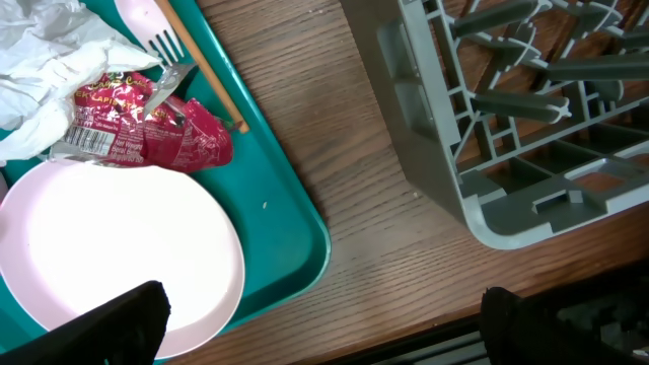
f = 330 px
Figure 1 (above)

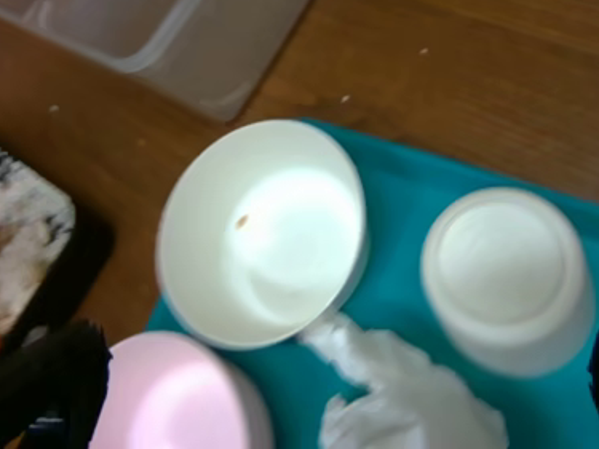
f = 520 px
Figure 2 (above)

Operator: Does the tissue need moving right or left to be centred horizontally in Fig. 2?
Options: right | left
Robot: left
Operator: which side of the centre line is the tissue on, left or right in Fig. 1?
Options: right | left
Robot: left
